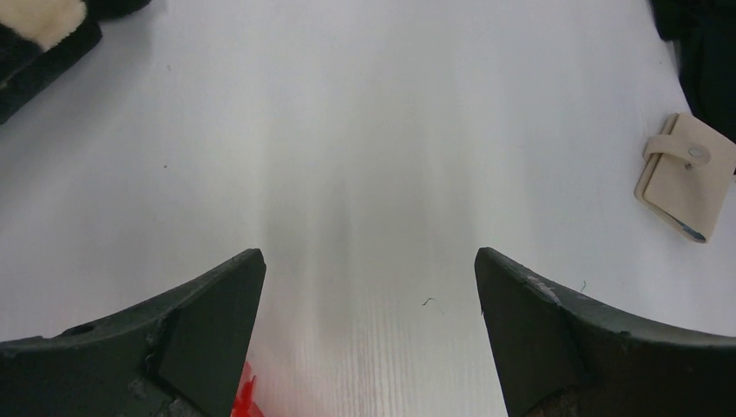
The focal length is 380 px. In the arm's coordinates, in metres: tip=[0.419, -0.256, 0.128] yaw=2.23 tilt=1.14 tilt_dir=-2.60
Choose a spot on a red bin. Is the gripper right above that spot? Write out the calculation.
Red bin: pixel (247, 395)
Going straight down, the gripper lands at: (328, 276)
Error right in the image ≈ -0.048 m
Error up in the image ≈ -0.073 m
Image right, in the arm's axes = (cos(yaw), sin(yaw)) = (cos(2.23), sin(2.23)) = (-0.612, 0.790)
Image up, in the arm's axes = (-sin(yaw), cos(yaw)) = (-0.790, -0.612)
Move = error right · image right + error up · image up = -0.048 · (-0.612, 0.790) + (-0.073) · (-0.790, -0.612) = (0.087, 0.007) m
New position = tip + move = (0.419, -0.256) + (0.087, 0.007) = (0.506, -0.249) m
Distance to move = √(0.087² + 0.007²) = 0.087 m
Lined up (within 0.02 m)? 0.087 ≥ 0.02, so no
